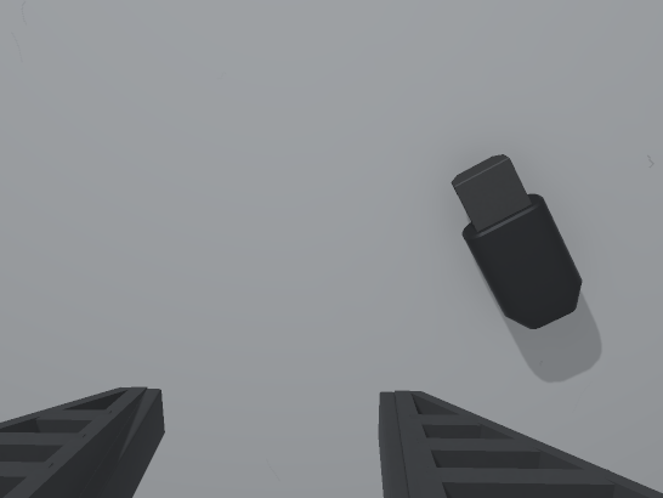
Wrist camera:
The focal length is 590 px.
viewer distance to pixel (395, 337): 15.3 centimeters
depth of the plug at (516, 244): 13.3 centimeters
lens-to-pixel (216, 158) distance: 14.0 centimeters
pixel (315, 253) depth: 14.7 centimeters
